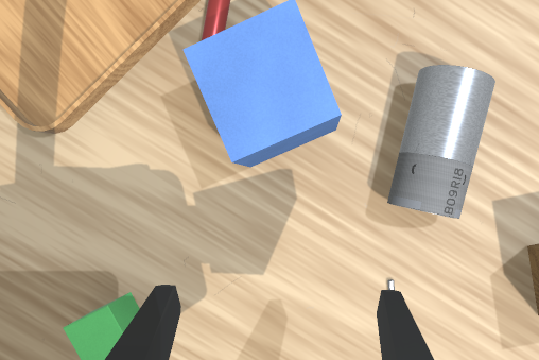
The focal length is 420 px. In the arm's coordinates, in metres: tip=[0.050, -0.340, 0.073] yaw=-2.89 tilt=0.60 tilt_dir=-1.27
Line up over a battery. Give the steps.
Battery: pixel (441, 139)
Where the gripper would land if lowered straight down: (294, 253)
Gap right in the picture ≈ 0.063 m
Gap up in the picture ≈ 0.055 m
Picture right, in the arm's axes = (cos(yaw), sin(yaw)) = (cos(-2.89), sin(-2.89)) = (-0.969, -0.249)
Picture up, in the arm's axes = (-sin(yaw), cos(yaw)) = (0.249, -0.969)
Move = gap right × picture right + gap up × picture up = 0.063 × (-0.969, -0.249) + 0.055 × (0.249, -0.969) = (-0.047, -0.069) m
Goal = tip + move = (0.050, -0.340) + (-0.047, -0.069) = (0.003, -0.409) m
Distance to move = √((-0.047)² + (-0.069)²) = 0.083 m
Lined up to begin with (within 0.02 m)? 0.083 ≥ 0.02, so no
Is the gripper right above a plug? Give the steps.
Plug: pixel (218, 7)
Where the gripper would land if lowered straight down: (294, 253)
Gap right in the picture ≈ -0.038 m
Gap up in the picture ≈ 0.115 m
Picture right, in the arm's axes = (cos(yaw), sin(yaw)) = (cos(-2.89), sin(-2.89)) = (-0.969, -0.249)
Picture up, in the arm's axes = (-sin(yaw), cos(yaw)) = (0.249, -0.969)
Move = gap right × picture right + gap up × picture up = -0.038 × (-0.969, -0.249) + 0.115 × (0.249, -0.969) = (0.065, -0.102) m
Goal = tip + move = (0.050, -0.340) + (0.065, -0.102) = (0.115, -0.442) m
Distance to move = √(0.065² + (-0.102)²) = 0.121 m
Lined up (within 0.02 m)? 0.121 ≥ 0.02, so no
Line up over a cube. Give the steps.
Cube: pixel (264, 85)
Where the gripper would land if lowered straight down: (294, 253)
Gap right in the picture ≈ -0.010 m
Gap up in the picture ≈ 0.073 m
Picture right, in the arm's axes = (cos(yaw), sin(yaw)) = (cos(-2.89), sin(-2.89)) = (-0.969, -0.249)
Picture up, in the arm's axes = (-sin(yaw), cos(yaw)) = (0.249, -0.969)
Move = gap right × picture right + gap up × picture up = -0.010 × (-0.969, -0.249) + 0.073 × (0.249, -0.969) = (0.028, -0.068) m
Goal = tip + move = (0.050, -0.340) + (0.028, -0.068) = (0.078, -0.408) m
Distance to move = √(0.028² + (-0.068)²) = 0.074 m
Lined up to begin with (within 0.02 m)? 0.074 ≥ 0.02, so no
